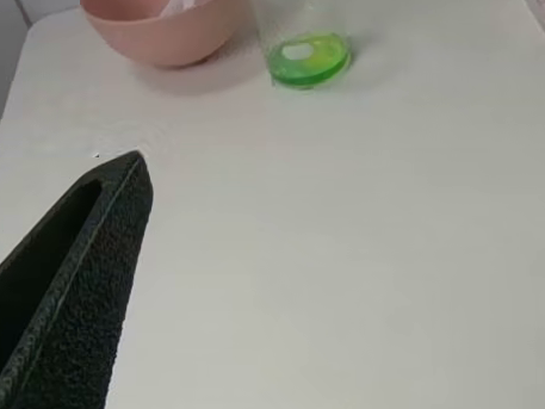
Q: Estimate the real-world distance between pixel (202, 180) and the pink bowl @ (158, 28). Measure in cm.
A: 14.3
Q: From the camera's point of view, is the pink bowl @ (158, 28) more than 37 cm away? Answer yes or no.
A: yes
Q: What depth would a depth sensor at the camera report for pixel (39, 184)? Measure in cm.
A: 66.3
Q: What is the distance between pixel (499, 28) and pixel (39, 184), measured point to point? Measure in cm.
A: 40.8
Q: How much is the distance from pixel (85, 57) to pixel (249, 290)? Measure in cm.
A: 36.6
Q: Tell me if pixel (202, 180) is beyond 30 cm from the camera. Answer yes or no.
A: yes
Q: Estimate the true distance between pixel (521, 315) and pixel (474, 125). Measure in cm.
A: 18.0
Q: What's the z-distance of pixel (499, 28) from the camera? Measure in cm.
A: 65.1
